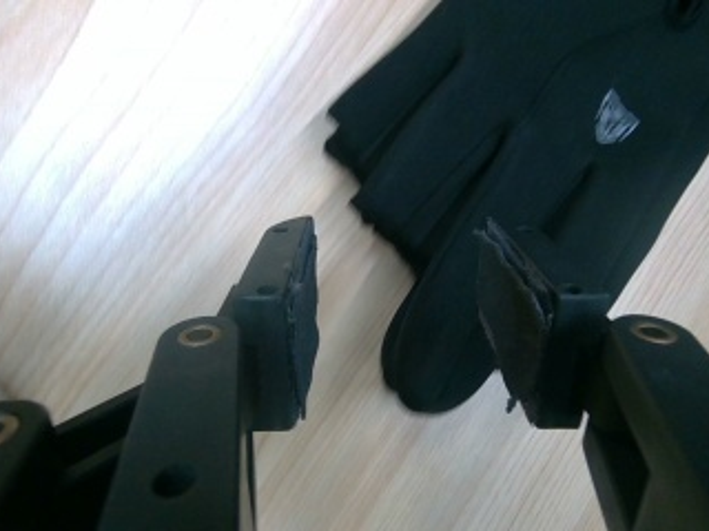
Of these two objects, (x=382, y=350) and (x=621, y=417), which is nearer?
(x=621, y=417)

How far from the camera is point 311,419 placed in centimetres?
14.9

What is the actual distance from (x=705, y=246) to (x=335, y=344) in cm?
14.1

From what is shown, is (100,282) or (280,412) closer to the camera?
(280,412)

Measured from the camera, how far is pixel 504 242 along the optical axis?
0.097 m

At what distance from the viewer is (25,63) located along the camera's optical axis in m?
0.151

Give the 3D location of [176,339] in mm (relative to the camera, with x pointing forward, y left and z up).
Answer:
(75, 28, -11)

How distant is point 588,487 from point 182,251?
15.3 centimetres

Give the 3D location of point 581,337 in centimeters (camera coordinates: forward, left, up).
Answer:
(7.7, -3.7, -1.2)

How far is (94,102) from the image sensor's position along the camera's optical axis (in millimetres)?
153

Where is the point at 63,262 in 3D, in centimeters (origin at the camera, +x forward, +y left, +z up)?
(14.6, 8.7, 0.1)

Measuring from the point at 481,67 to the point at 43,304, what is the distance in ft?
0.503

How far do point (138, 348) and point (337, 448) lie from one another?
68mm

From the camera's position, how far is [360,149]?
0.491 feet

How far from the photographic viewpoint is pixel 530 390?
0.273 feet

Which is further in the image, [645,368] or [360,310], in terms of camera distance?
[360,310]

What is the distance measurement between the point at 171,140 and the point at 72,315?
0.201 ft

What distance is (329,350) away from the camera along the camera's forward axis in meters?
0.152

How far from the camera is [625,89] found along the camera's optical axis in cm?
16.0

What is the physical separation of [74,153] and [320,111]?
3.06 inches

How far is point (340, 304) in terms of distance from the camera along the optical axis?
15.4 cm
